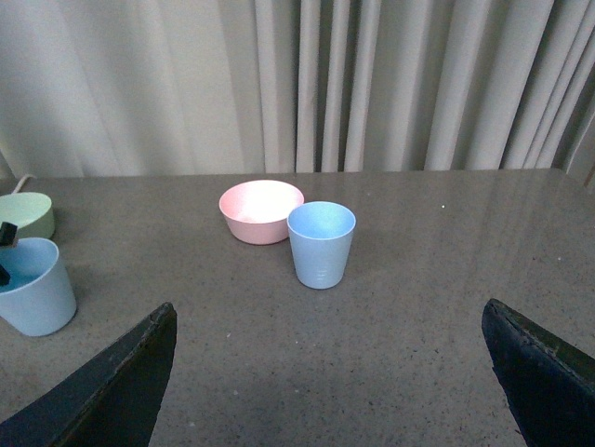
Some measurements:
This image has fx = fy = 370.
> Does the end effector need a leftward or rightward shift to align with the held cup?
Left
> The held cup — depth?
14.4 in
